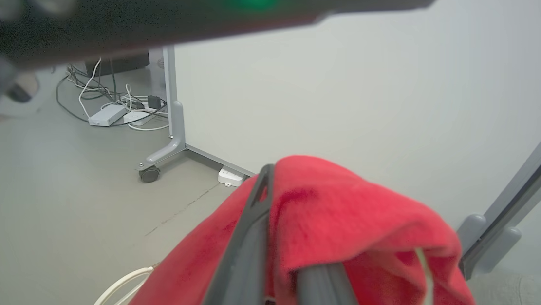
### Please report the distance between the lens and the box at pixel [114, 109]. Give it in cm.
123 centimetres

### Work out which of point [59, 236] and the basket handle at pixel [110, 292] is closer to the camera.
the basket handle at pixel [110, 292]

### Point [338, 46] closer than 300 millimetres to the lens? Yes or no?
no

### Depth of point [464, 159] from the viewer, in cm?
51 centimetres

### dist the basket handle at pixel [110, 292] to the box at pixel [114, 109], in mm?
1100 millimetres

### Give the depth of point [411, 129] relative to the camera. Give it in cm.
54 centimetres

